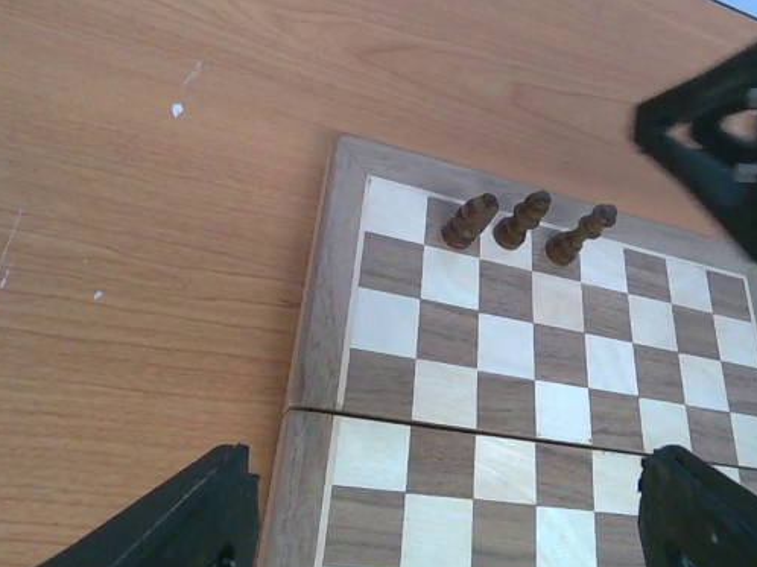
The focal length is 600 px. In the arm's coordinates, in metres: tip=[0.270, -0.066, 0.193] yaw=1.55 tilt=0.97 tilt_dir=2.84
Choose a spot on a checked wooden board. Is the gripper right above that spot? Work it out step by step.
Checked wooden board: pixel (482, 391)
Going straight down, the gripper lands at: (296, 537)
Offset right in the image ≈ 0.080 m
Offset up in the image ≈ 0.066 m
Image right, in the arm's axes = (cos(yaw), sin(yaw)) = (cos(1.55), sin(1.55)) = (0.021, 1.000)
Image up, in the arm's axes = (-sin(yaw), cos(yaw)) = (-1.000, 0.021)
Move = offset right × image right + offset up × image up = 0.080 × (0.021, 1.000) + 0.066 × (-1.000, 0.021) = (-0.064, 0.081) m
New position = tip + move = (0.270, -0.066) + (-0.064, 0.081) = (0.206, 0.015) m
Distance to move = √((-0.064)² + 0.081²) = 0.103 m
Lined up (within 0.02 m)? 0.103 ≥ 0.02, so no
